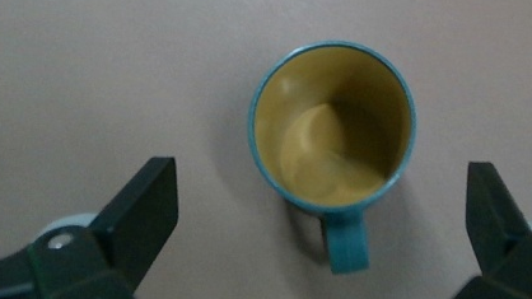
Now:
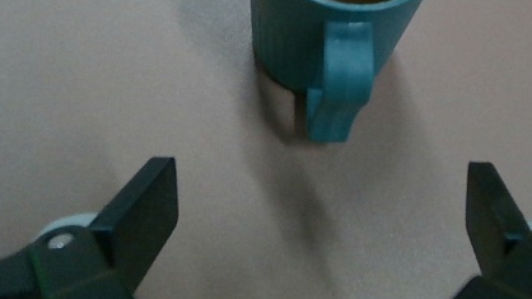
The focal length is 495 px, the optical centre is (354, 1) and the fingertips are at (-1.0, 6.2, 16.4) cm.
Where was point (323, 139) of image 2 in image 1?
[345, 268]
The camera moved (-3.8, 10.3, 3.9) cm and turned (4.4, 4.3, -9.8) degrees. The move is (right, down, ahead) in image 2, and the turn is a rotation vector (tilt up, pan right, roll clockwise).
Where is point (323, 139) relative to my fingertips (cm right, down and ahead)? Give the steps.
Match in image 1: (345, 268)
Lens distortion: small
Without the rotation = (345, 268) rotated by (-4.4, -4.3, 9.8) degrees = (255, 312)
Disparity in y = 312 - 139 = 173 px
Pixels from centre = 312 - 1 = 311 px
Depth = (focal length * move down - pixels from centre * move ahead) / disparity = (495 * 10.3 - 311 * 3.9) / 173 = (5098.5 - 1212.9) / 173 = 3885.6 / 173 = 22.5 cm
Right of the camera = (x - centre x) * depth / focal length = (323 - 354) * 22.5 / 495 = -1.4 cm
Down from the camera = (y - centre y) * depth / focal length = (139 - 1) * 22.5 / 495 = 6.3 cm
Offset = (right, down, depth) - fingertips = (-1.4, 6.3, 22.5) - (-1.0, 6.2, 16.4) = (-0.4, 0.1, 6.1) cm
Would the fingertips close on that exact spot? no
